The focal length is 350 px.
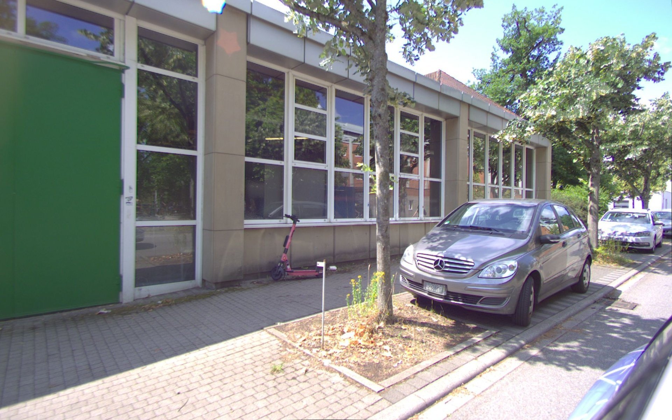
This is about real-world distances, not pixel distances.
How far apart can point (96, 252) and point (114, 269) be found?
1.14ft

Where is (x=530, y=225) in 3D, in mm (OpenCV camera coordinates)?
(2856, 264, 4983)

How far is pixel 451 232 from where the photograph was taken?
17.0 ft

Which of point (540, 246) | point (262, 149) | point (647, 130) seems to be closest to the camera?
point (540, 246)

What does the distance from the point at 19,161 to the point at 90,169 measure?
758 millimetres

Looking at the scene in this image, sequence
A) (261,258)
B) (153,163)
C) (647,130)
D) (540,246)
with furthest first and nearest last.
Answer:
(647,130) → (261,258) → (153,163) → (540,246)

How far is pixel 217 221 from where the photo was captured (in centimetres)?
571

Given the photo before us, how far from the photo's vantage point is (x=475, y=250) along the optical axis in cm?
446

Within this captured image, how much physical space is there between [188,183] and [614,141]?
17.6 meters

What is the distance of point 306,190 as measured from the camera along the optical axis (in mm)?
7590

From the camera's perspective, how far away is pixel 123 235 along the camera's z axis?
5.28 meters

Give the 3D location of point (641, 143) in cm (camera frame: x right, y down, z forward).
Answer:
(1319, -257, 1478)

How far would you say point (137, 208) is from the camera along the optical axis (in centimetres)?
539

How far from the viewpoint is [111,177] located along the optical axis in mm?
5168

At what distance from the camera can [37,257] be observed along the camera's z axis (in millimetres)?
4621

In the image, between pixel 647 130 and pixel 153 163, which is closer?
pixel 153 163

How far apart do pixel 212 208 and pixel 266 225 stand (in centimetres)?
119

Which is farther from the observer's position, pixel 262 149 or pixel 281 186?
pixel 262 149

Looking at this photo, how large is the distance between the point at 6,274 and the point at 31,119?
194 centimetres

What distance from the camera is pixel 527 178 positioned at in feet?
53.7

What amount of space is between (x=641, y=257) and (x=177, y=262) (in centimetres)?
1284

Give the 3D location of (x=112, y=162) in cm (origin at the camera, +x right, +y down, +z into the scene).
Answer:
(-326, -62, 516)

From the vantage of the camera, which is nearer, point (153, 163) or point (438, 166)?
point (153, 163)
